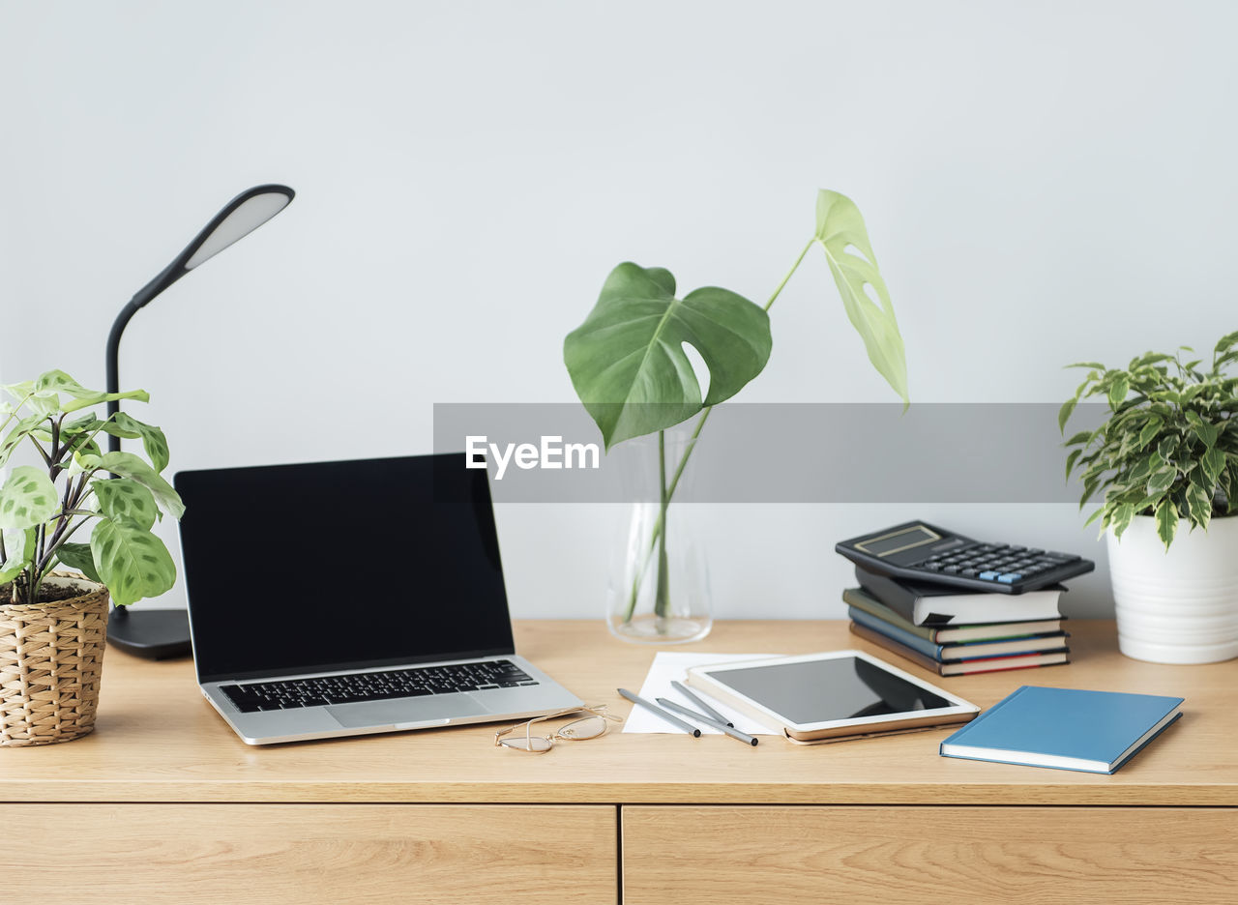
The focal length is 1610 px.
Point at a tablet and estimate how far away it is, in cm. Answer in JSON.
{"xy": [830, 694], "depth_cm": 136.1}
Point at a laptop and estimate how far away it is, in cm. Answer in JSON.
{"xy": [352, 598], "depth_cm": 146.3}
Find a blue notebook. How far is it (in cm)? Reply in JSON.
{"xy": [1065, 729], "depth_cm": 127.4}
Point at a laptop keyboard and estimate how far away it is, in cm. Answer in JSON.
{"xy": [376, 685], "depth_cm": 139.8}
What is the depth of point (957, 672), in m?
1.447
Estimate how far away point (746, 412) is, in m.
1.656
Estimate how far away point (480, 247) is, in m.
1.642
